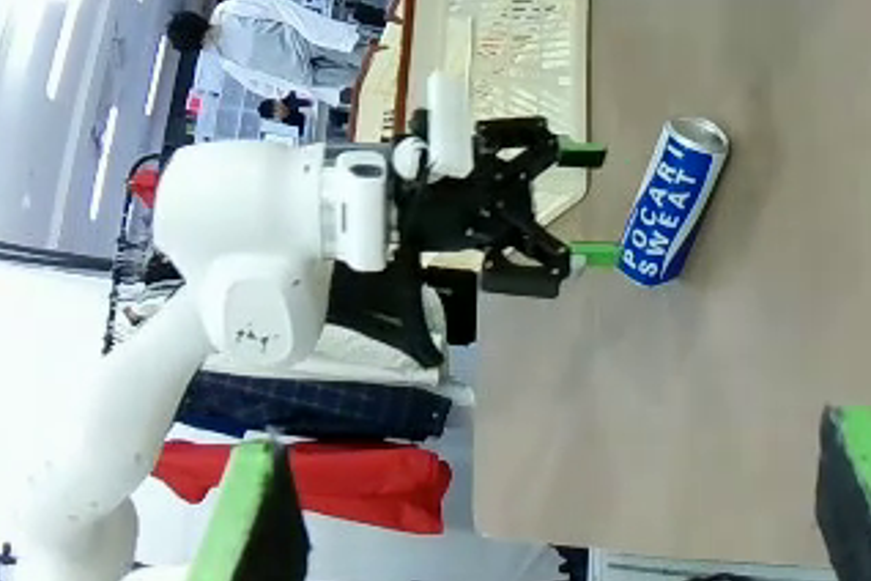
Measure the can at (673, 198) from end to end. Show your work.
Actual size ≈ 13.8 cm
Opposite edges: (641, 280), (704, 119)
Size in the image = √((704 - 641)² + (280 - 119)²) = 173 px
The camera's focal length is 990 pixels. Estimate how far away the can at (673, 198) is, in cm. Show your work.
Distance from the camera = focal length · actual size / size in the image = 990 · 13.8 / 173 = 79.0 cm
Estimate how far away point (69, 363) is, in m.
2.676
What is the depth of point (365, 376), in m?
2.164
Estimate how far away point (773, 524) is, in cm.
61.1
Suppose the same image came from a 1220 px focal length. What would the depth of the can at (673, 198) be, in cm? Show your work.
Distance from the camera = focal length · actual size / size in the image = 1220 · 13.8 / 173 = 97.3 cm
